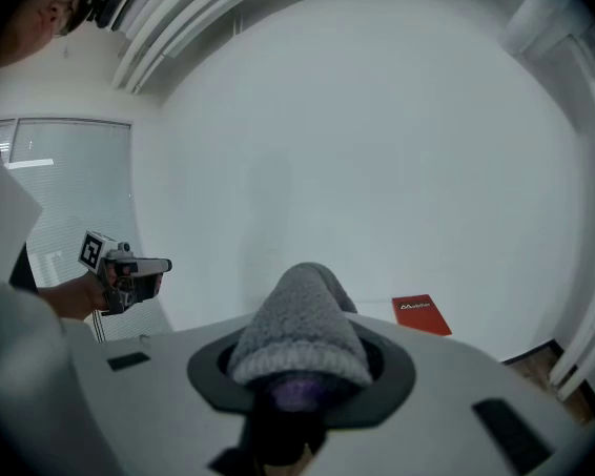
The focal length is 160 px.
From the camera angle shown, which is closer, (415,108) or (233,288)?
(415,108)

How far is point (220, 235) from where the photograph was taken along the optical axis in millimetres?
950

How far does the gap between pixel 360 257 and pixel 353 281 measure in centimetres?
11.8

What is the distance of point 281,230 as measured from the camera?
30.79 inches

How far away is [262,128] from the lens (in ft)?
2.290

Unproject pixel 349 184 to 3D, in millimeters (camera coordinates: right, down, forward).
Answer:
(213, -220, 611)

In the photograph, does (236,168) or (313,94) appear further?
(236,168)

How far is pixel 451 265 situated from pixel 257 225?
0.938m

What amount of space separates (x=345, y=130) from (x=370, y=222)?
39.7 cm

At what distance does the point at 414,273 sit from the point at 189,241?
1401mm

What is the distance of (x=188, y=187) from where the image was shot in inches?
39.15

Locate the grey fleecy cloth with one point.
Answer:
(301,328)

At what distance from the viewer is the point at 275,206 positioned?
0.763 m

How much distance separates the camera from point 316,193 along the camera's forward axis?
2.215ft

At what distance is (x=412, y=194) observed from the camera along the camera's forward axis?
518 mm

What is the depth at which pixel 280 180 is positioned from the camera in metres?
0.726

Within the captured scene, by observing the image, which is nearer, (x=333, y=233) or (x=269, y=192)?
(x=333, y=233)

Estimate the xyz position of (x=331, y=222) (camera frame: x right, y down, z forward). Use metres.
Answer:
(0.149, -0.069, 0.678)
